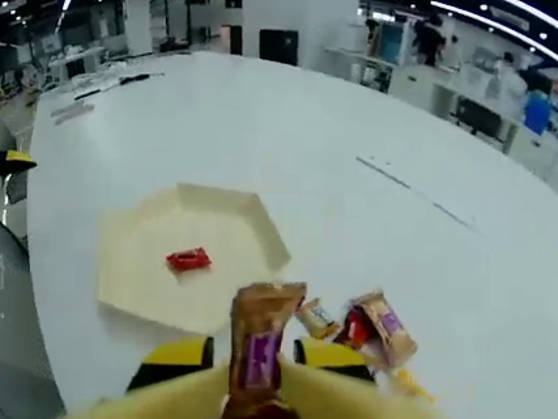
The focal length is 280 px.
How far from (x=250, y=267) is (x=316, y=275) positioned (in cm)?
7.4

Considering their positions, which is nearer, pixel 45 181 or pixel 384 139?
pixel 45 181

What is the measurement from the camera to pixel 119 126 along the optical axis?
0.590 m

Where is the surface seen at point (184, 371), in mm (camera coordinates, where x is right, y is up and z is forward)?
(-29, -52, 73)

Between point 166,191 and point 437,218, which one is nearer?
point 166,191

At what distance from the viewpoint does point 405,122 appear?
73.8 centimetres

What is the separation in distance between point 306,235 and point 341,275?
73 millimetres

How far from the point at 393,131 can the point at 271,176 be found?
417mm

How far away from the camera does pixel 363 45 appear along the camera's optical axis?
2.264 m

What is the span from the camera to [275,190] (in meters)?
0.415

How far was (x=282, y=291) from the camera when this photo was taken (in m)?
0.138

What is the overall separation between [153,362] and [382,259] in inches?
11.78

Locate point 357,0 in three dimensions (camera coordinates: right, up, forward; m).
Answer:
(1.051, 2.608, 2.619)

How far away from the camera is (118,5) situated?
3.990 meters

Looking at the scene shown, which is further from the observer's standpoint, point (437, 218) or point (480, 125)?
point (480, 125)

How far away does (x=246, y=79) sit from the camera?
96.8 centimetres

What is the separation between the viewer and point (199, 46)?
521.5cm

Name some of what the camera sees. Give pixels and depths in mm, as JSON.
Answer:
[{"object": "white table", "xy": [469, 287], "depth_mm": 291}, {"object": "brown snack packet", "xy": [260, 352], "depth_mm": 110}, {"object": "cream hexagonal container", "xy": [136, 274], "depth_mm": 268}]
